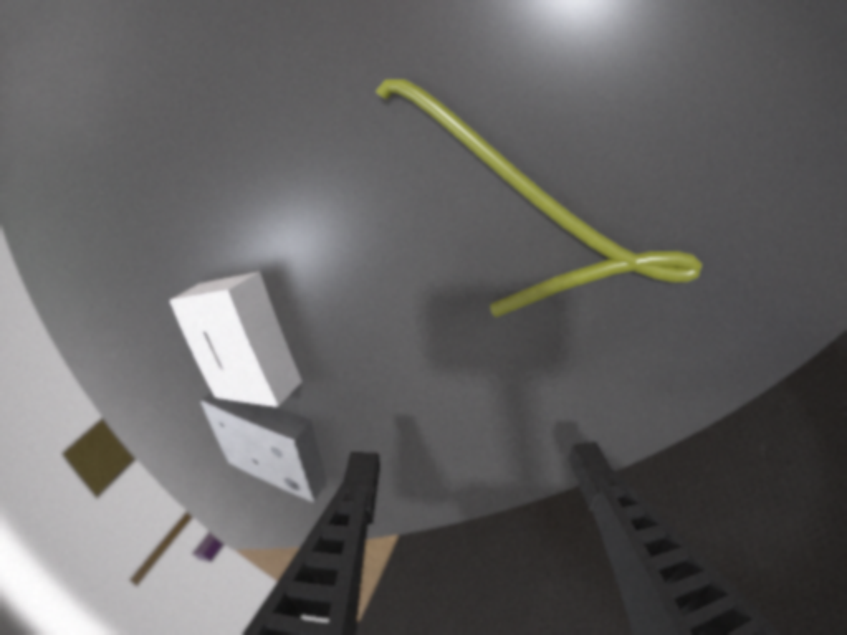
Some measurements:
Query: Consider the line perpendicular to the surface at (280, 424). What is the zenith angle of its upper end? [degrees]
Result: 89°
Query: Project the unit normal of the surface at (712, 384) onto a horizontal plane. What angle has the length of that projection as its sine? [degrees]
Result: 0°
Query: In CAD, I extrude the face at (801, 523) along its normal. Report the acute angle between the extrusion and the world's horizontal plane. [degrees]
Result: 0°
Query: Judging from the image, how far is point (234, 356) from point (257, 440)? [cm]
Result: 7 centimetres
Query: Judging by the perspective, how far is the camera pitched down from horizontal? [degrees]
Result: 57°
